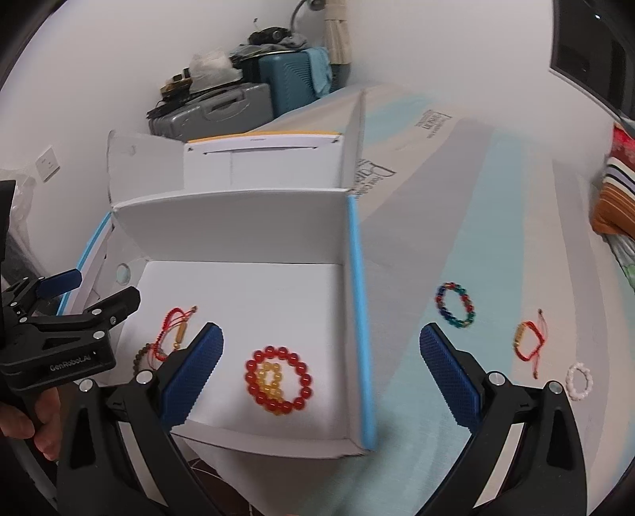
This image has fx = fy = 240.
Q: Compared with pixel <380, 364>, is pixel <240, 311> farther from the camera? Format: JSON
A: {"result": true}
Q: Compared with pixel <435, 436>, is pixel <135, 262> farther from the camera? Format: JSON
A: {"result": true}
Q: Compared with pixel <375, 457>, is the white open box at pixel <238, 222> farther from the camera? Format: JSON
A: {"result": true}
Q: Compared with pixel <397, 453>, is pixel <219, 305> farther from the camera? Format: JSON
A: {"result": true}
